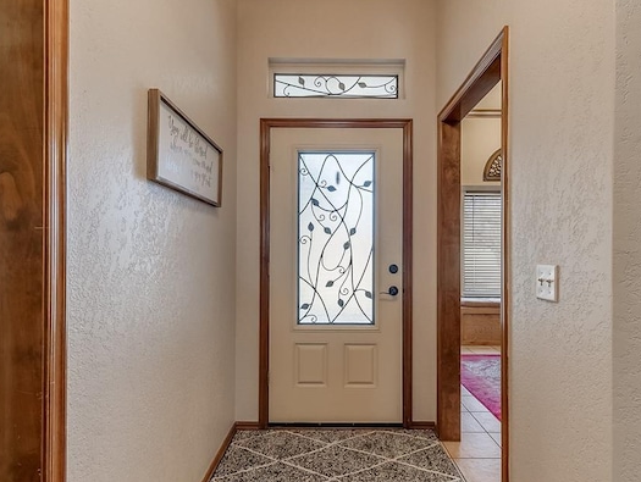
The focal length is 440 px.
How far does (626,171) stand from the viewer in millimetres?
1046

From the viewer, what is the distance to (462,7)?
2459mm

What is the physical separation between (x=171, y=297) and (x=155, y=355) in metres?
0.26

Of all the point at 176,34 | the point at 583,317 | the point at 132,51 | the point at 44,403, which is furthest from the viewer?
the point at 176,34

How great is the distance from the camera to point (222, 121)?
273 cm

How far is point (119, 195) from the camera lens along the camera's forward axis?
139 centimetres

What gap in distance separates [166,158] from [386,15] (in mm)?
2147

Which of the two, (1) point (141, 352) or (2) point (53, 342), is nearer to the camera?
(2) point (53, 342)

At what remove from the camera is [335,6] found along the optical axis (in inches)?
121

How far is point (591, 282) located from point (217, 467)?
2211mm

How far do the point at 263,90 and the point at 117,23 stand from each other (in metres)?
1.79

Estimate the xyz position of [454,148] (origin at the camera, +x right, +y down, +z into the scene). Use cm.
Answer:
(90, -62, 295)

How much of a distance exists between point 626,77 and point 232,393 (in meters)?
2.78

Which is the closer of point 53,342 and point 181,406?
point 53,342

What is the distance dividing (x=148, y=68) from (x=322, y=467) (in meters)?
2.18

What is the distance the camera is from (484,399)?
365 centimetres

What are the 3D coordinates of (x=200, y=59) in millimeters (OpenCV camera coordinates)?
(-610, -931, 2281)

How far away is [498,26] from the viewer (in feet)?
6.25

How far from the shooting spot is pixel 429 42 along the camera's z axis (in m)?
3.09

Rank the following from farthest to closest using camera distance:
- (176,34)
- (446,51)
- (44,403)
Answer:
(446,51)
(176,34)
(44,403)

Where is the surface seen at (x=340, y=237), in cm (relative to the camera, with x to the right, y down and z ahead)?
(14, -3, 314)

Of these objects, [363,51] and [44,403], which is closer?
[44,403]

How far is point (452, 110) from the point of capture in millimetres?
2692
